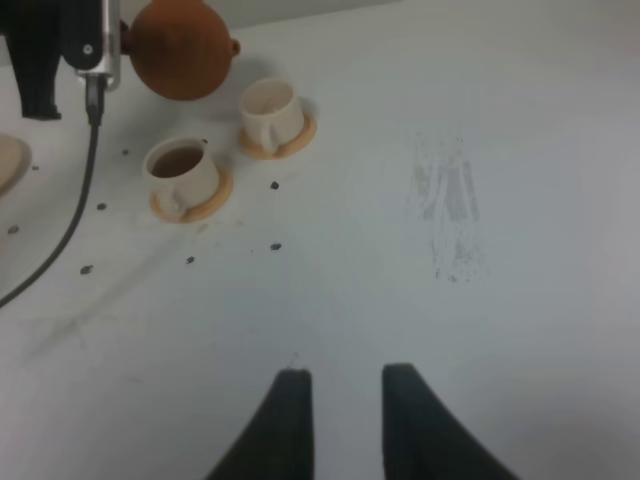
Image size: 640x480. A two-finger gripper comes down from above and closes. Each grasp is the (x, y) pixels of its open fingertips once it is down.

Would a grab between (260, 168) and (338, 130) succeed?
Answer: No

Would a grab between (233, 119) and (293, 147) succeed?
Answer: Yes

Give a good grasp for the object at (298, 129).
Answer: [[239, 142], [307, 104]]

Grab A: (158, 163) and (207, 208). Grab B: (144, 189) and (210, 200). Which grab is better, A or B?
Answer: A

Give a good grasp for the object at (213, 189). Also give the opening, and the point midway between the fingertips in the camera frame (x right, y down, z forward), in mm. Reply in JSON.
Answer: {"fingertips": [[162, 224], [223, 156]], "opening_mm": 88, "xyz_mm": [-107, -48, 524]}

